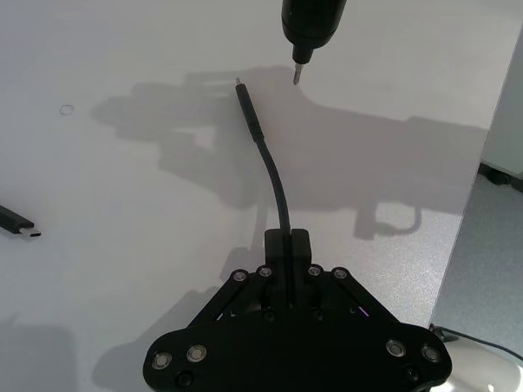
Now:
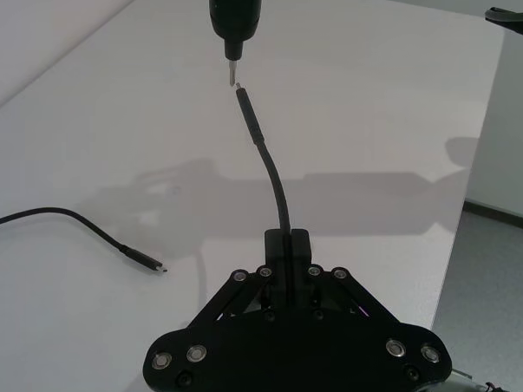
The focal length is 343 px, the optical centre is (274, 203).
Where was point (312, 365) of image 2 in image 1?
on the gripper
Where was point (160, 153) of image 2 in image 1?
[45, 39]
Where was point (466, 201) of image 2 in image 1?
hidden
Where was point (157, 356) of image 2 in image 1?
on the gripper
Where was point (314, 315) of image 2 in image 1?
on the gripper
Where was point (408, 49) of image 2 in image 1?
out of view
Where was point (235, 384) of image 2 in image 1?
on the gripper
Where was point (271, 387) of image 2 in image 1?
on the gripper
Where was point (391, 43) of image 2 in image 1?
out of view
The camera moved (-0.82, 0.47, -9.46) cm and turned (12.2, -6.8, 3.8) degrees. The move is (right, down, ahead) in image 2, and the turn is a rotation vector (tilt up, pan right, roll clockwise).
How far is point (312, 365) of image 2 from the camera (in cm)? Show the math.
In image 1: it moves with the camera, so can't triangulate
Depth by eye ≈ 9.9 cm
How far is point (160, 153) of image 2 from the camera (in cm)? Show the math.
In image 1: (45, 39)
Lens distortion: small
Without the rotation = (45, 39) rotated by (-12.2, 6.8, -3.8) degrees = (106, 141)
Parallax in x = 106 − 160 = -54 px
Pixels from centre = 106 − 274 = -168 px
Depth = (focal length × move right − pixels from centre × move ahead) / parallax = (343 × (-0.82) − (-168) × (-9.46)) / (-54) = (-281.26 − 1589.28) / (-54) = -1870.54 / (-54) = 34.6 cm
